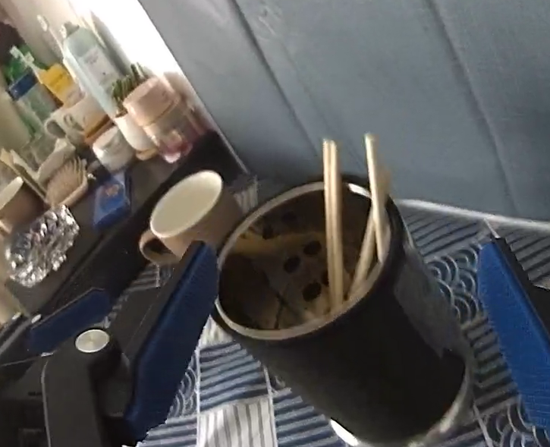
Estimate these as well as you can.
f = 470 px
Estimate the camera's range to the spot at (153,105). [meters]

0.574 meters

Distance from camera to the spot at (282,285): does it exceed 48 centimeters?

no

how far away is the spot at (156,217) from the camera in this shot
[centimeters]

53.6 centimeters

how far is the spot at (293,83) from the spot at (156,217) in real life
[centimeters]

23.5 centimeters

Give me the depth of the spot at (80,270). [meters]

0.542 meters

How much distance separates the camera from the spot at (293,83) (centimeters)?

40.5 centimeters

